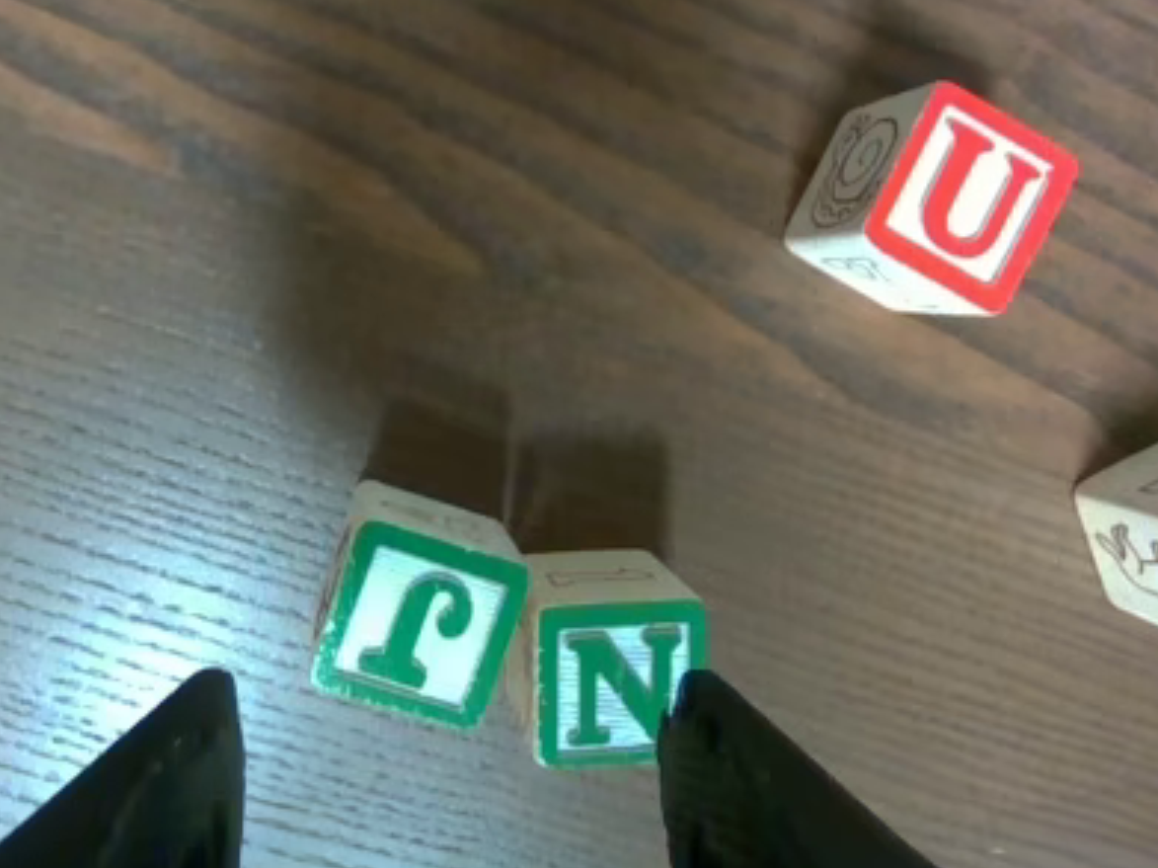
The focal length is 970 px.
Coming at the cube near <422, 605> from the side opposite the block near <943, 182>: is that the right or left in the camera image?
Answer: Left
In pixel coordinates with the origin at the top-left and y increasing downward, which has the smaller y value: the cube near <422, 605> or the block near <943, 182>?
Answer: The block
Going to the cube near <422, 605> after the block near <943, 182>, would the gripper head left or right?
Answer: Left
